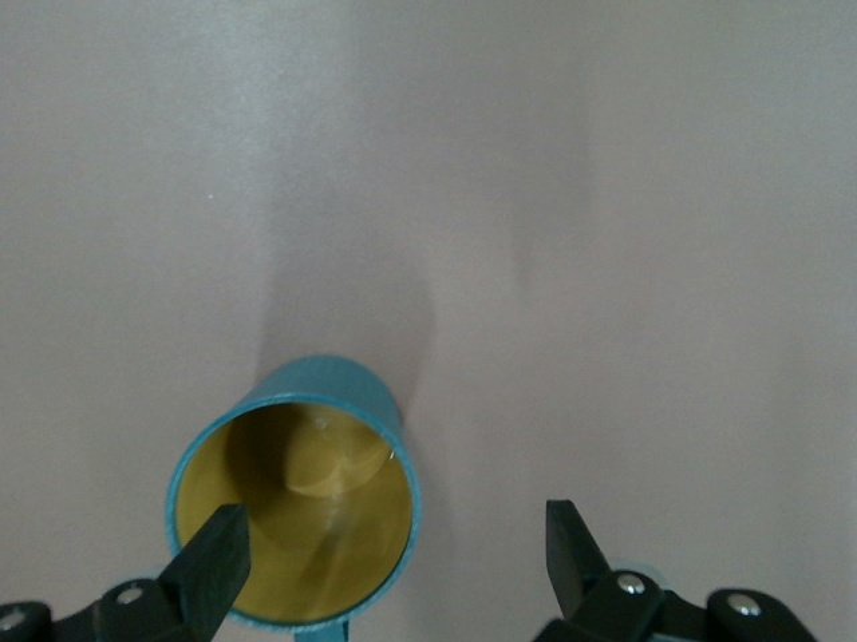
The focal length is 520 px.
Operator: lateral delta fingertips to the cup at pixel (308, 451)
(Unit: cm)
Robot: For the cup at pixel (308, 451): 4.8 cm to the left.
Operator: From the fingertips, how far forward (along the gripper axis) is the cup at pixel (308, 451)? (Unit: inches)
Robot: Approx. 3.5 in.
